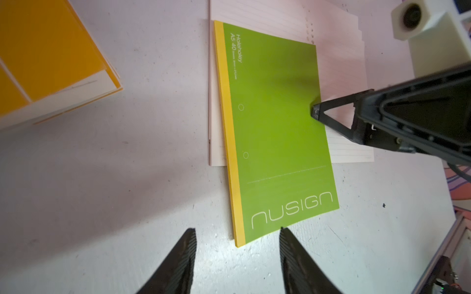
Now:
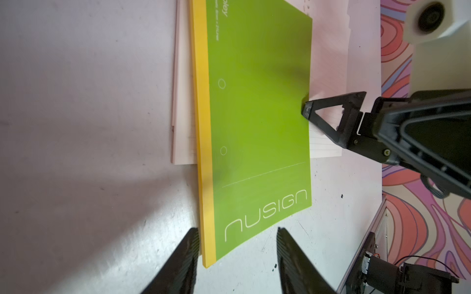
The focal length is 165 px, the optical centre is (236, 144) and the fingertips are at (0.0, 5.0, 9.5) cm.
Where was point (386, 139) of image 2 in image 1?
[370, 119]
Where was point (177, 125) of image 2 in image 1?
[212, 138]
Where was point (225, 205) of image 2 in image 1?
[250, 198]
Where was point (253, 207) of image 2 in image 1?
[275, 203]
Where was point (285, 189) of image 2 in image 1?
[307, 190]
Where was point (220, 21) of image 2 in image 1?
[237, 66]
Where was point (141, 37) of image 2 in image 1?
[188, 86]
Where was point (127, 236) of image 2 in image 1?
[183, 214]
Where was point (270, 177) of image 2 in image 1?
[290, 179]
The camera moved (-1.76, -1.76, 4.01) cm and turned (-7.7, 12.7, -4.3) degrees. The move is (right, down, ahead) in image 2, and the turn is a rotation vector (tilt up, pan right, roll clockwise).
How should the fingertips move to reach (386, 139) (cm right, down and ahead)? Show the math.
In image 1: (370, 119)
Lens distortion: small
With the camera's turn undone = (370, 119) rotated by (7.7, -12.7, 4.3) degrees = (322, 109)
Disparity in x = 322 - 386 = -64 px
Pixels from centre = 322 - 236 = 86 px
Depth = (focal length × move right - pixels from centre × move ahead) / disparity = (165 × (-1.76) - 86 × 4.01) / (-64) = (-290.4 - 344.86) / (-64) = -635.26 / (-64) = 9.9 cm
Right of the camera = (x - centre x) × depth / focal length = (386 - 236) × 9.9 / 165 = 9.0 cm
Down from the camera = (y - centre y) × depth / focal length = (139 - 144) × 9.9 / 165 = -0.3 cm
From the fingertips = (right, down, depth) - fingertips = (9.0, -0.3, 9.9) - (0.0, 5.0, 9.5) = (9.0, -5.3, 0.4) cm
Between the fingers? no
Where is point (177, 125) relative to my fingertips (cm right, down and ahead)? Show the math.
In image 1: (212, 138)
Lens distortion: small
With the camera's turn undone = (212, 138) rotated by (7.7, -12.7, 4.3) degrees = (173, 111)
Disparity in y = 111 - 125 = -14 px
Pixels from centre = 111 - 144 = -33 px
Depth = (focal length × move down - pixels from centre × move ahead) / disparity = (165 × (-1.76) - (-33) × 4.01) / (-14) = (-290.4 - (-132.33)) / (-14) = -158.07 / (-14) = 11.3 cm
Right of the camera = (x - centre x) × depth / focal length = (177 - 236) × 11.3 / 165 = -4.0 cm
Down from the camera = (y - centre y) × depth / focal length = (125 - 144) × 11.3 / 165 = -1.3 cm
From the fingertips = (right, down, depth) - fingertips = (-4.0, -1.3, 11.3) - (0.0, 5.0, 9.5) = (-4.0, -6.3, 1.8) cm
Between the fingers? no
